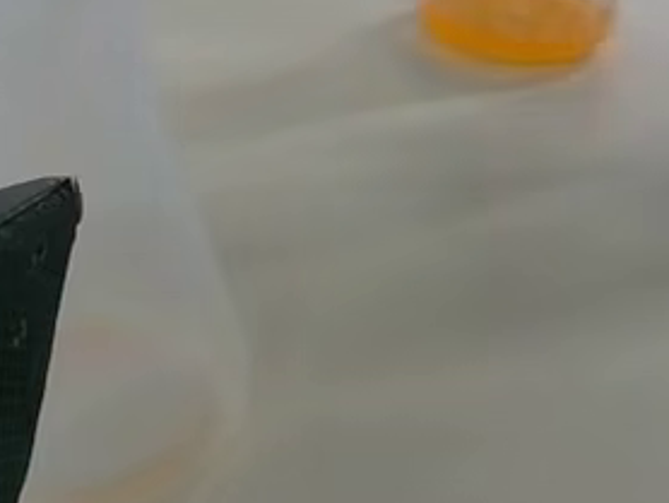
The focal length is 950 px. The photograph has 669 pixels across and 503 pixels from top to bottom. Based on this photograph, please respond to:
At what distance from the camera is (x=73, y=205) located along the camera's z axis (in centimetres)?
9.7

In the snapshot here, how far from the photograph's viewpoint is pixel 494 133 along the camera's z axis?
38.3cm

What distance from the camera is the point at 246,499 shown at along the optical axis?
0.733 feet

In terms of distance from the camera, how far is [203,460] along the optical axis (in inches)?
9.11

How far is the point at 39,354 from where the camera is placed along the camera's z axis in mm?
88

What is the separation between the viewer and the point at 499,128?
0.388 m

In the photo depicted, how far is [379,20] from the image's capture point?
0.473 m

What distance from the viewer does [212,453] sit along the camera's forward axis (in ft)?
0.766

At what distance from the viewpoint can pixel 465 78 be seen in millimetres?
425
